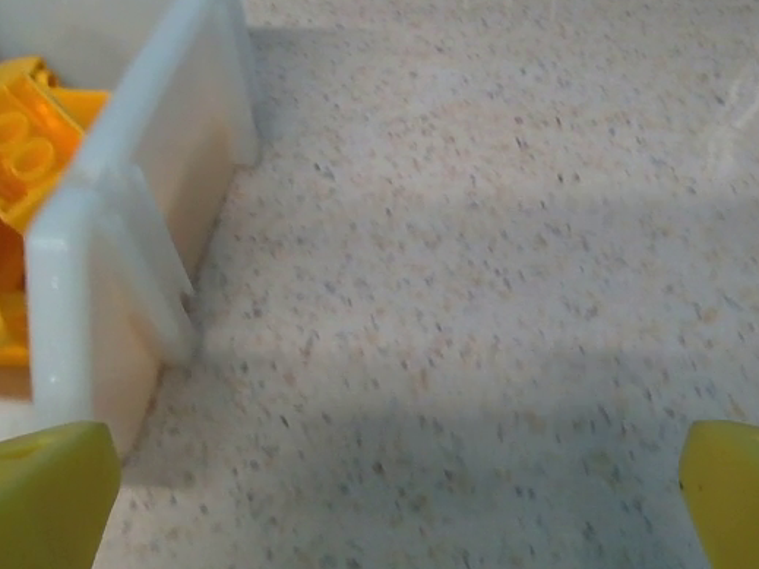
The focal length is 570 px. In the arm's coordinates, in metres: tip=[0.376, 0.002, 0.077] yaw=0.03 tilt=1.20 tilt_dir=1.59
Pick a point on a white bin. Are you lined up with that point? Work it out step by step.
White bin: pixel (133, 16)
Going straight down, the gripper lands at: (392, 559)
Offset right in the picture ≈ -0.097 m
Offset up in the picture ≈ 0.169 m
Picture right, in the arm's axes = (cos(yaw), sin(yaw)) = (cos(0.03), sin(0.03)) = (1.000, 0.030)
Picture up, in the arm's axes = (-sin(yaw), cos(yaw)) = (-0.030, 1.000)
Move = offset right · picture right + offset up · picture up = -0.097 · (1.000, 0.030) + 0.169 · (-0.030, 1.000) = (-0.102, 0.166) m
New position = tip + move = (0.376, 0.002) + (-0.102, 0.166) = (0.274, 0.168) m
Length of the move = √((-0.102)² + 0.166²) = 0.195 m
Lined up (within 0.02 m)? 0.195 ≥ 0.02, so no
